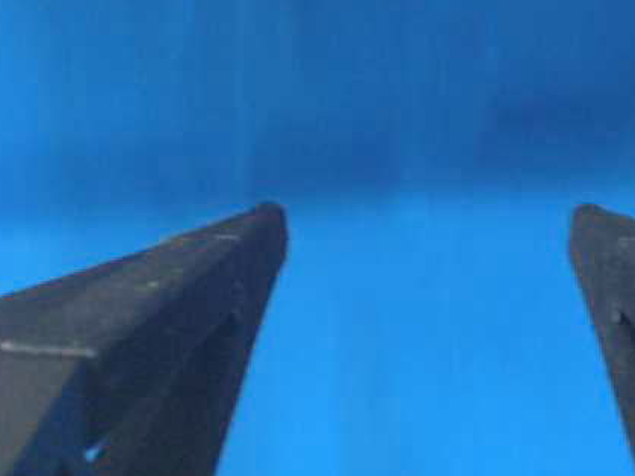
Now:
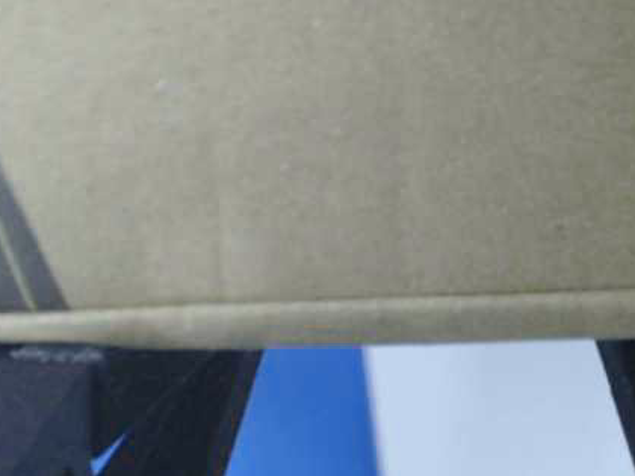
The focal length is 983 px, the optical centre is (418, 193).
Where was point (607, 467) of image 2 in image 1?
out of view
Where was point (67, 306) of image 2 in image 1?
out of view
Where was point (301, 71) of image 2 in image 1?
out of view
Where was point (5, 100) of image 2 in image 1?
out of view
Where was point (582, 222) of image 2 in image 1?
out of view
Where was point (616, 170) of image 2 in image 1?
out of view
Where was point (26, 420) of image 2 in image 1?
on the gripper
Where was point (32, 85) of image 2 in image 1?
out of view
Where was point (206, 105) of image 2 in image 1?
out of view
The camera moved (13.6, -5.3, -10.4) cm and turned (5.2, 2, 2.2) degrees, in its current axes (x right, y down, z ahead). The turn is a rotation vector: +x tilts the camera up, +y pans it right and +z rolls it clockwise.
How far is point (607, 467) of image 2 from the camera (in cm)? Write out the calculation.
Same point in image 1: out of view, so can't triangulate
Depth ≈ 31.4 cm
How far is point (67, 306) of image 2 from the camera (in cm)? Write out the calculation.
Same point in image 1: out of view, so can't triangulate
Depth ≈ 9.6 cm
